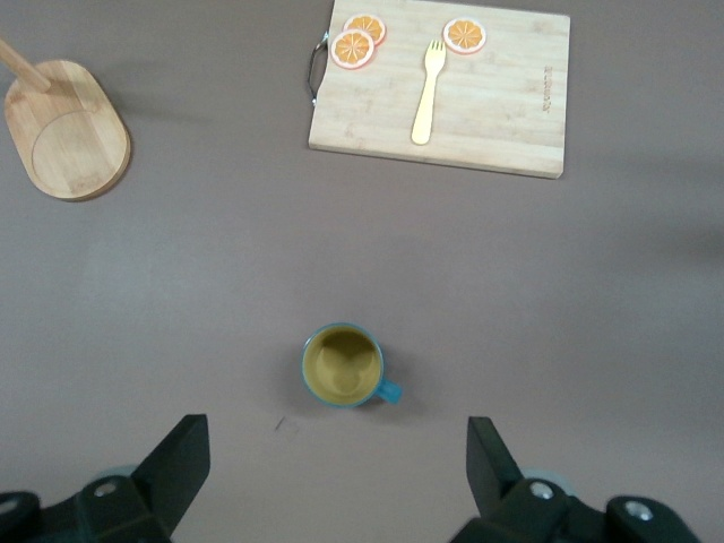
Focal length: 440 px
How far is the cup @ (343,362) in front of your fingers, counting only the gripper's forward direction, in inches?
The cup @ (343,362): 12.9 in.
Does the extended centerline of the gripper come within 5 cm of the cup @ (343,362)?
no
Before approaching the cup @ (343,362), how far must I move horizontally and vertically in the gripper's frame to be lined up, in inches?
You'd move 0.6 in left and 2.5 in down.
